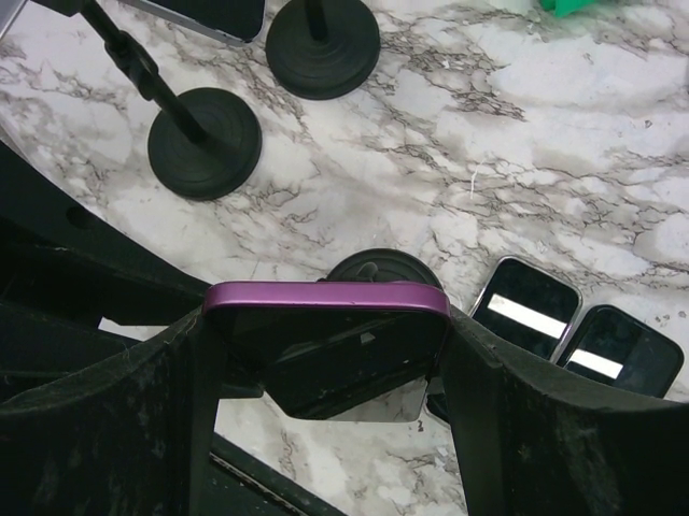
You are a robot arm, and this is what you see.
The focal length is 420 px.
Quick one: depth of the surface at (455, 405) (inches)? Digits only. -> 4.8
farther from camera: the surface at (298, 277) or the surface at (65, 284)? -> surface at (298, 277)
How far into the scene is the surface at (114, 127), counting from the camera (inches)? Digits only. -> 17.0
